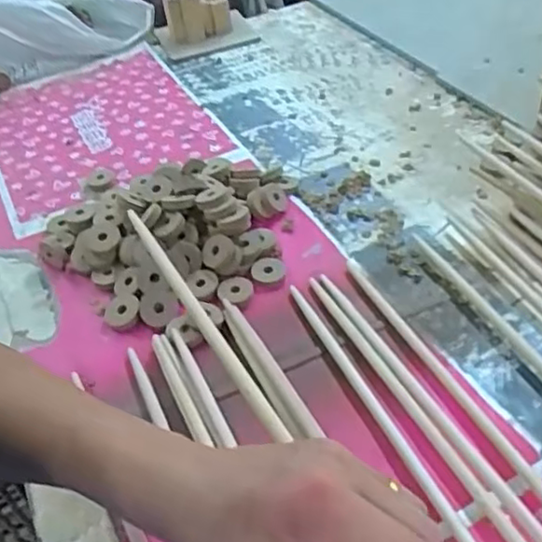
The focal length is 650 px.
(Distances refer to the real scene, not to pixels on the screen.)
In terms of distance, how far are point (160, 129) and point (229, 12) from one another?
314mm

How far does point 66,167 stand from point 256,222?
1.012ft

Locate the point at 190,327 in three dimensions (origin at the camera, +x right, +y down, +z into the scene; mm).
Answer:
(-74, 52, 605)

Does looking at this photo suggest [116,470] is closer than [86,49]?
Yes

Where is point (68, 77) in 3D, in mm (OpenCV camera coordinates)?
(-325, -311, 1051)

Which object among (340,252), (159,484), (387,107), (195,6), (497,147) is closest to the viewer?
(159,484)

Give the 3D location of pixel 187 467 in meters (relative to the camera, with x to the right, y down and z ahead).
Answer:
(-0.039, 0.092, 0.310)

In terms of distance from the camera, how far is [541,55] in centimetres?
99.4

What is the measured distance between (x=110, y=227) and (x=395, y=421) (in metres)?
0.37

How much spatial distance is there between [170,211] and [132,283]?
85 mm

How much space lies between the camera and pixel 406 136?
2.736ft

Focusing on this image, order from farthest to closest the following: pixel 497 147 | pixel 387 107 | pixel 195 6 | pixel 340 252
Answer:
pixel 195 6, pixel 387 107, pixel 497 147, pixel 340 252

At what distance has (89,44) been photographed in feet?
3.56

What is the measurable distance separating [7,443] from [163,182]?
1.317 feet

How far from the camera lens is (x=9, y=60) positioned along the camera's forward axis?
1.03 m

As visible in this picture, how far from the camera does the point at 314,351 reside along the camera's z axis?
58.5cm

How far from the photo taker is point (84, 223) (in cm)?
72.4

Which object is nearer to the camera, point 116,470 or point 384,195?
point 116,470

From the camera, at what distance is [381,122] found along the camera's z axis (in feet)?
2.82

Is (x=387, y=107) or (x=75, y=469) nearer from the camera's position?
(x=75, y=469)

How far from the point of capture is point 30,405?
1.182 feet

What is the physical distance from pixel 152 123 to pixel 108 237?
295 mm

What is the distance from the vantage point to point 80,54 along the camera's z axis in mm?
1082
